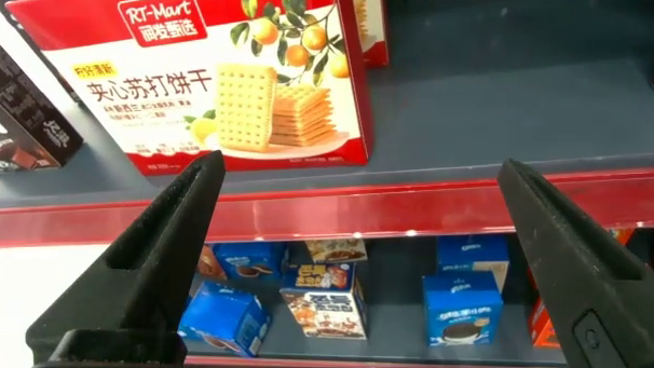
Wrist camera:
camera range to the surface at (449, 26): 38.3 cm
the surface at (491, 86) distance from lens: 29.7 cm
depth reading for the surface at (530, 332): 52.2 cm
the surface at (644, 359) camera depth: 6.4 cm
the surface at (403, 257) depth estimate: 64.9 cm
